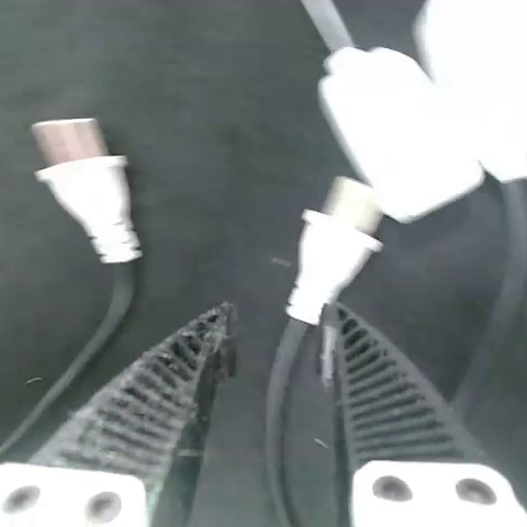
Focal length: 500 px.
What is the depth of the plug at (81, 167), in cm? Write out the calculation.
Actual size ≈ 5.3 cm
Edges: (46, 122), (139, 242)
Apparent size = √((139 - 46)² + (242 - 122)²) = 152 px
Distance = focal length · actual size / apparent size = 500 · 5.3 / 152 = 17.4 cm
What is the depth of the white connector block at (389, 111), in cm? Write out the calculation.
Actual size ≈ 6.6 cm
Edges: (351, 48), (446, 204)
Apparent size = √((446 - 351)² + (204 - 48)²) = 183 px
Distance = focal length · actual size / apparent size = 500 · 6.6 / 183 = 18.0 cm
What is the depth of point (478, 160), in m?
0.17
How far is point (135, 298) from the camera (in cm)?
19.1
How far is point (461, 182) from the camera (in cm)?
16.7
